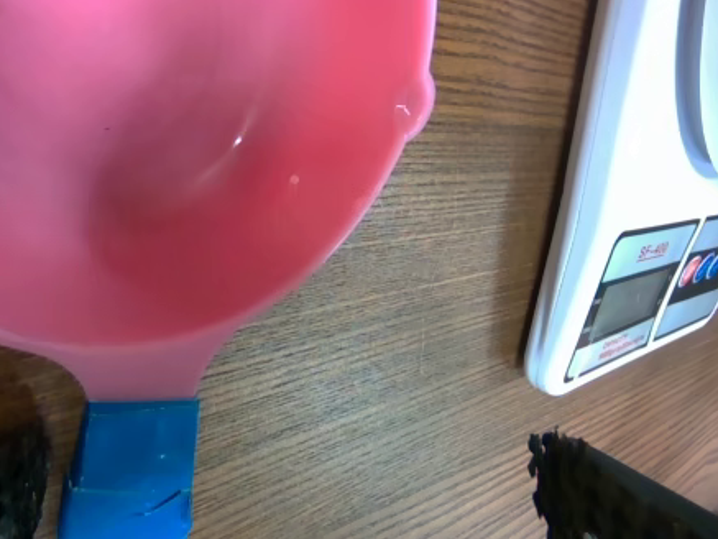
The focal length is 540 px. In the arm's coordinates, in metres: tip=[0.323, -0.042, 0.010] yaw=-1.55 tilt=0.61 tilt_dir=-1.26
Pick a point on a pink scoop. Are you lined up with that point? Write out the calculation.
Pink scoop: pixel (89, 148)
Where the gripper would land, going straight down: (221, 389)
Gap right in the image ~ -0.024 m
Gap up in the image ~ 0.054 m
Image right, in the arm's axes = (cos(yaw), sin(yaw)) = (cos(-1.55), sin(-1.55)) = (0.021, -1.000)
Image up, in the arm's axes = (-sin(yaw), cos(yaw)) = (1.000, 0.021)
Move = gap right * image right + gap up * image up = -0.024 * (0.021, -1.000) + 0.054 * (1.000, 0.021) = (0.053, 0.025) m
Goal = tip + move = (0.323, -0.042) + (0.053, 0.025) = (0.376, -0.017) m
Distance to move = sqrt(0.053**2 + 0.025**2) = 0.059 m
Lined up (within 0.02 m)? 0.059 >= 0.02, so no
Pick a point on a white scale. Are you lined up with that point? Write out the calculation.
White scale: pixel (677, 163)
Where the gripper would land, going straight down: (221, 389)
Gap right in the image ~ 0.154 m
Gap up in the image ~ 0.046 m
Image right, in the arm's axes = (cos(yaw), sin(yaw)) = (cos(-1.55), sin(-1.55)) = (0.021, -1.000)
Image up, in the arm's axes = (-sin(yaw), cos(yaw)) = (1.000, 0.021)
Move = gap right * image right + gap up * image up = 0.154 * (0.021, -1.000) + 0.046 * (1.000, 0.021) = (0.049, -0.153) m
Goal = tip + move = (0.323, -0.042) + (0.049, -0.153) = (0.372, -0.195) m
Distance to move = sqrt(0.049**2 + (-0.153)**2) = 0.161 m
Lined up (within 0.02 m)? 0.161 >= 0.02, so no
